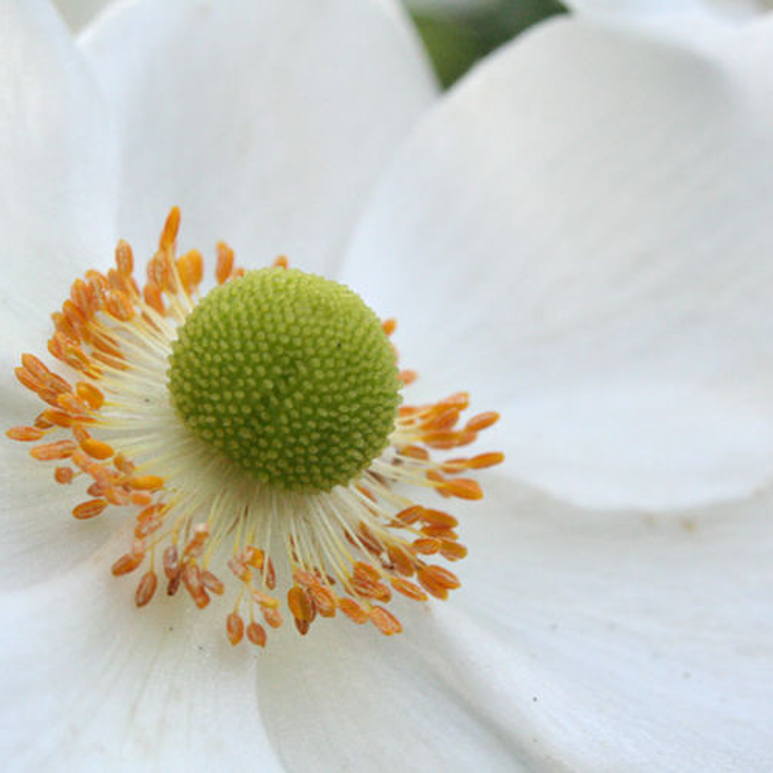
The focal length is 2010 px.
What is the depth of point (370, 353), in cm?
7.8
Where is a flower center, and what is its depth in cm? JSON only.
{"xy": [249, 441], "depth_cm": 7.7}
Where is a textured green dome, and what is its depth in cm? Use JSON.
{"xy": [286, 377], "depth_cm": 7.7}
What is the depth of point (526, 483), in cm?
8.6
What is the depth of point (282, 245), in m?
0.09
